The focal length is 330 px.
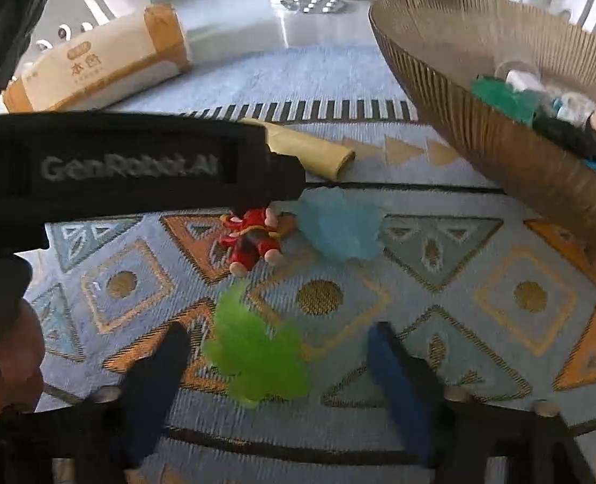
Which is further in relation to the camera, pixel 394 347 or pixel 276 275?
pixel 276 275

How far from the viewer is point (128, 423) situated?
6.4 cm

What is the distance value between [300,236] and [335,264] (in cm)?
2.2

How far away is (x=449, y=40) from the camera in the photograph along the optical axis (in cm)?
20.7

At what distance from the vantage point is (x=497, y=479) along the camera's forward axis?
0.273ft

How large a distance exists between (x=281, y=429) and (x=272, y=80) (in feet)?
0.821

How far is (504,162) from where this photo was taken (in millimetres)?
108

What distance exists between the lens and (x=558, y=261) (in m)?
0.132

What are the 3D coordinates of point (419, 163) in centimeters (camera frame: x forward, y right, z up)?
(17.8, 7.1, 4.5)

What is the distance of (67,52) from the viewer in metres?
0.216

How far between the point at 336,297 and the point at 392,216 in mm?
52

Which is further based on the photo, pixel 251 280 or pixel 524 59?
pixel 524 59

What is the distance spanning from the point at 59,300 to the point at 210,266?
0.096 metres

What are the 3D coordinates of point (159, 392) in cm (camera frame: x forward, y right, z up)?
(8.4, -4.0, -4.5)

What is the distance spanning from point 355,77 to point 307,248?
0.169 m

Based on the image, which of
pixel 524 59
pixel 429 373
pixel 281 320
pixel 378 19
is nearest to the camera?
pixel 429 373

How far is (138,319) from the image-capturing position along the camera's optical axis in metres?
0.139

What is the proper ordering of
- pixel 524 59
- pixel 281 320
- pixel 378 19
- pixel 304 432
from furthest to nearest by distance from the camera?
pixel 524 59 → pixel 378 19 → pixel 281 320 → pixel 304 432

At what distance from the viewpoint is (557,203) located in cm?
10.4

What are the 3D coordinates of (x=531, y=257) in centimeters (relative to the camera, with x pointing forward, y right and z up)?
(13.6, 11.7, -0.7)

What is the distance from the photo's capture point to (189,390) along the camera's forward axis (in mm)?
119

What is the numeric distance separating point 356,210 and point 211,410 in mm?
100

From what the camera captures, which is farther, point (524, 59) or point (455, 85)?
point (524, 59)
